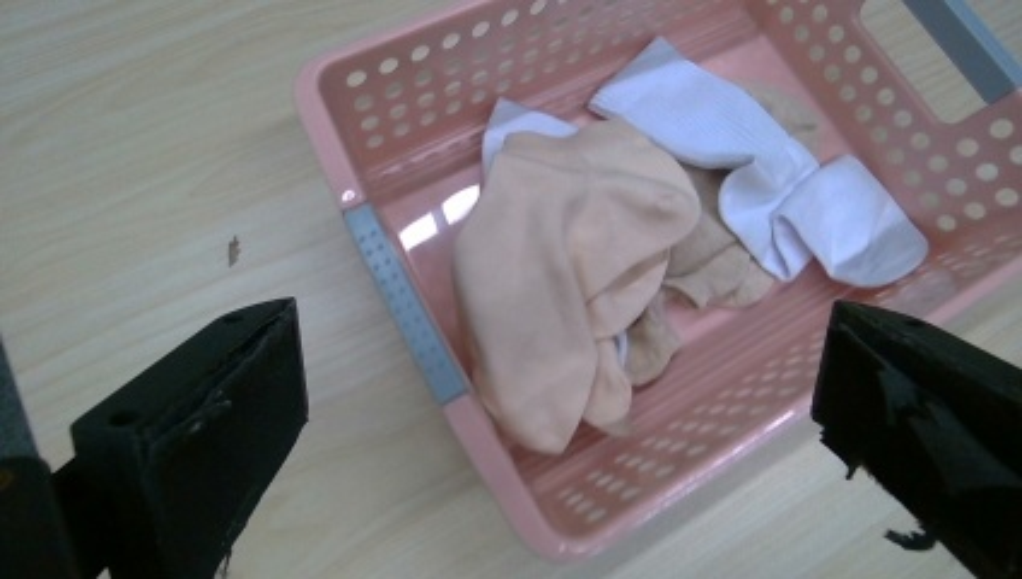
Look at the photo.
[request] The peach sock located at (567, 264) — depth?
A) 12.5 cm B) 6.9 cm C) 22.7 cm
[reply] C) 22.7 cm
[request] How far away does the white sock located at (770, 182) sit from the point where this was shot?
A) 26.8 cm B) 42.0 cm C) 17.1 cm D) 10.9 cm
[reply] A) 26.8 cm
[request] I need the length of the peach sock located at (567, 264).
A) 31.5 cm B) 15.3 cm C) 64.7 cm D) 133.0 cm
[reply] B) 15.3 cm
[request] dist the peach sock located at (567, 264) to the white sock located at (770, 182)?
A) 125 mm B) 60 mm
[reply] A) 125 mm
